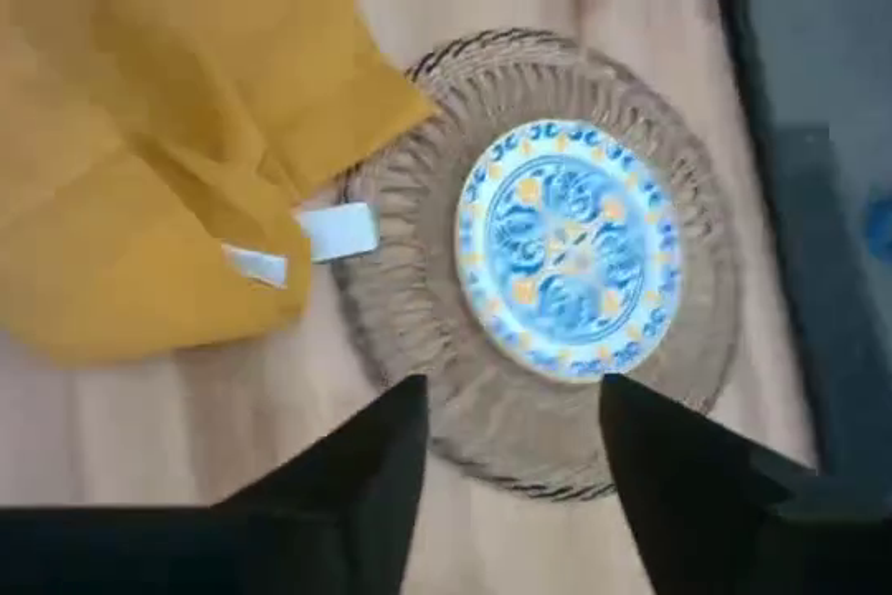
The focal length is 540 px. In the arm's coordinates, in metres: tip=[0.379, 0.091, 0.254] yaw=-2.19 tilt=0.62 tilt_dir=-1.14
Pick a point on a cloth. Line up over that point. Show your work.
Cloth: pixel (146, 121)
Where the gripper would land: (347, 390)
Error right in the image ≈ -0.131 m
Error up in the image ≈ 0.165 m
Image right, in the arm's axes = (cos(yaw), sin(yaw)) = (cos(-2.19), sin(-2.19)) = (-0.580, -0.814)
Image up, in the arm's axes = (-sin(yaw), cos(yaw)) = (0.814, -0.580)
Move = error right × image right + error up × image up = -0.131 × (-0.580, -0.814) + 0.165 × (0.814, -0.580) = (0.210, 0.011) m
New position = tip + move = (0.379, 0.091) + (0.210, 0.011) = (0.589, 0.102) m
Length of the move = √(0.210² + 0.011²) = 0.210 m
Lined up already (within 0.02 m)? 0.210 ≥ 0.02, so no
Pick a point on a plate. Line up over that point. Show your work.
Plate: pixel (567, 233)
Where the gripper would land: (347, 390)
Error right in the image ≈ 0.170 m
Error up in the image ≈ 0.125 m
Image right, in the arm's axes = (cos(yaw), sin(yaw)) = (cos(-2.19), sin(-2.19)) = (-0.580, -0.814)
Image up, in the arm's axes = (-sin(yaw), cos(yaw)) = (0.814, -0.580)
Move = error right × image right + error up × image up = 0.170 × (-0.580, -0.814) + 0.125 × (0.814, -0.580) = (0.003, -0.211) m
New position = tip + move = (0.379, 0.091) + (0.003, -0.211) = (0.382, -0.120) m
Length of the move = √(0.003² + (-0.211)²) = 0.211 m
Lined up already (within 0.02 m)? 0.211 ≥ 0.02, so no
